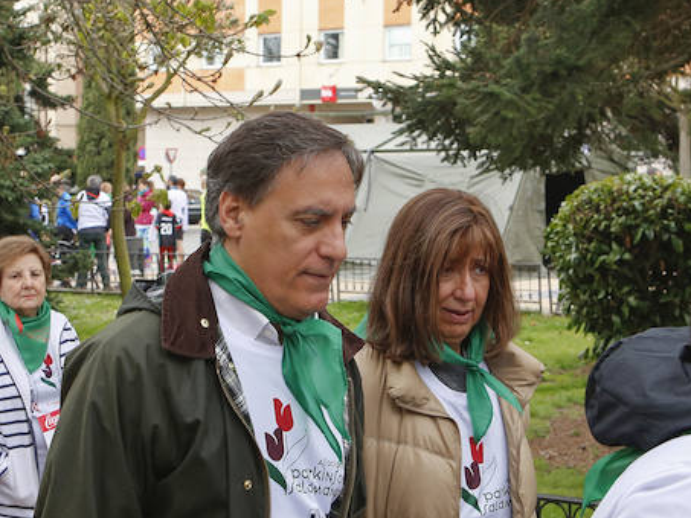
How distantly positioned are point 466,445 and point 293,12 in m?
42.0

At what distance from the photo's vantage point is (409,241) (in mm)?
3244

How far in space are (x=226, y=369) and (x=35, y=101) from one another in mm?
12581

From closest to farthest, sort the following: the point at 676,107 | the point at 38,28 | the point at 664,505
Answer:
the point at 664,505 < the point at 38,28 < the point at 676,107

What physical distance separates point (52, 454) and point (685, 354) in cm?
114

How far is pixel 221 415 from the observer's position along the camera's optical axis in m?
2.25

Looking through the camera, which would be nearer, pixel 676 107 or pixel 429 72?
pixel 429 72

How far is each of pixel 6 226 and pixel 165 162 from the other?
29.5 metres

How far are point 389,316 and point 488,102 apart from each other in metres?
6.49

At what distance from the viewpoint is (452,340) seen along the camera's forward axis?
3.23 m

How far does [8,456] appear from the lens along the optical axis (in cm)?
496

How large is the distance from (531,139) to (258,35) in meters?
32.5

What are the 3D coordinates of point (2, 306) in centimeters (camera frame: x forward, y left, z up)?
(516, 153, -21)

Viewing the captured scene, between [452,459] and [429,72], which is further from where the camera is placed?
[429,72]

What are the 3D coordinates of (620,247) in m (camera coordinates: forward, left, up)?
(9.84, -2.24, 0.09)

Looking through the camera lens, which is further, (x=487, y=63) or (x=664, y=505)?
(x=487, y=63)

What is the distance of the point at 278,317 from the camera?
242cm

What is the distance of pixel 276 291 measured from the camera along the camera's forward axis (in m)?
2.39

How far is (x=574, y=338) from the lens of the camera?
1422 cm

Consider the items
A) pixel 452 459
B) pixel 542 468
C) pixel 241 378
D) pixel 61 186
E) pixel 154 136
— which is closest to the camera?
pixel 241 378

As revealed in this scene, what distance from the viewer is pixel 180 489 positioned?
86.4 inches

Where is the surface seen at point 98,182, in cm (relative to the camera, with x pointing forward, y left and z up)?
(2162, 458, 143)

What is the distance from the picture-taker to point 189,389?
222 centimetres
